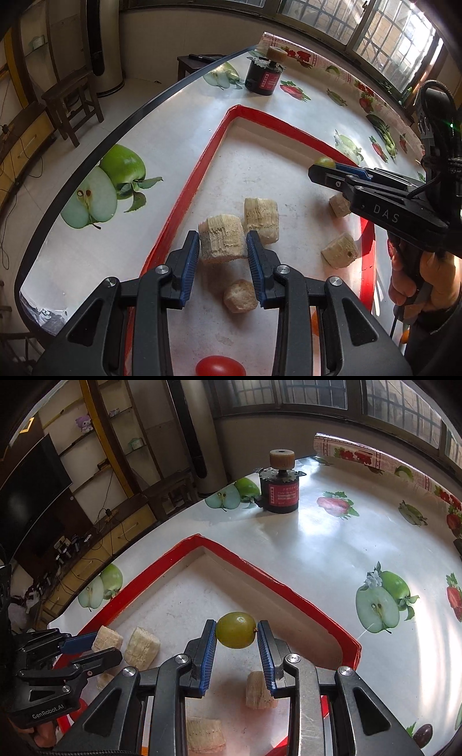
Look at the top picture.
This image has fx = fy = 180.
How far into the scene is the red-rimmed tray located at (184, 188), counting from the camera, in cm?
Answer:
~12.3 cm
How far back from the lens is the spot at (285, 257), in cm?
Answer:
~14.3 cm
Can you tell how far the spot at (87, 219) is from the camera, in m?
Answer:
~0.118 m
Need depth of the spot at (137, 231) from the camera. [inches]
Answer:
~5.2 in
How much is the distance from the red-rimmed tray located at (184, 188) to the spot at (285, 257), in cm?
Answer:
~10.5 cm
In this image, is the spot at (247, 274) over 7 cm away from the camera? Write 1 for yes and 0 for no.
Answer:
1
